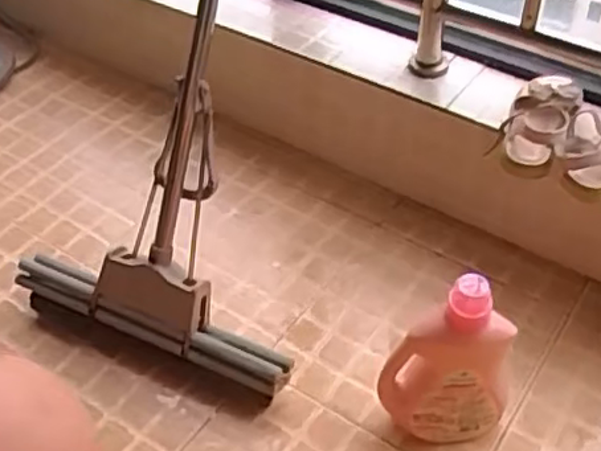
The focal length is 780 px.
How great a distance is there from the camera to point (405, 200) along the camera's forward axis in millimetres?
1268

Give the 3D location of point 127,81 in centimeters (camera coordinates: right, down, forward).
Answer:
(-33.8, -28.3, 154.2)

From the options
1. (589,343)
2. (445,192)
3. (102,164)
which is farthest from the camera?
(102,164)

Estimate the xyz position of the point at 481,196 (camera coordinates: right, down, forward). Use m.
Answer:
(0.272, -0.044, 1.162)

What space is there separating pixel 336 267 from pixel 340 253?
1.03 inches

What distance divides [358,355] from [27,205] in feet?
1.957

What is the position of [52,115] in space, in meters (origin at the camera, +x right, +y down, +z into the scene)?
(-0.447, -0.199, 1.433)

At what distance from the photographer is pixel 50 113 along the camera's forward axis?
1434mm

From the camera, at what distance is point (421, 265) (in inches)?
46.95

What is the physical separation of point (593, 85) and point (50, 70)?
99.9 cm

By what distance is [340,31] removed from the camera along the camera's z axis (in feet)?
4.234

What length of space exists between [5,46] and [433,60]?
87.5 cm

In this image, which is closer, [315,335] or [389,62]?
[315,335]

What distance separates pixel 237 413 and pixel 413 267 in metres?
0.354

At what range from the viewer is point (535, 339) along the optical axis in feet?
3.516

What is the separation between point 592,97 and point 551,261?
249 millimetres

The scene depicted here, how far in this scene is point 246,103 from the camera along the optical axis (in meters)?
1.395

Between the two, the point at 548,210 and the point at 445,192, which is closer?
the point at 548,210

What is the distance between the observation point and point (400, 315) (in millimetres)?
1141

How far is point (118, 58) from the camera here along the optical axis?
1517mm

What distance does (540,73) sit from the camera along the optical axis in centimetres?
113.7

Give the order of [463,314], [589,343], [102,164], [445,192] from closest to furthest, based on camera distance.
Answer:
[463,314], [589,343], [445,192], [102,164]

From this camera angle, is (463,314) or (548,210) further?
(548,210)
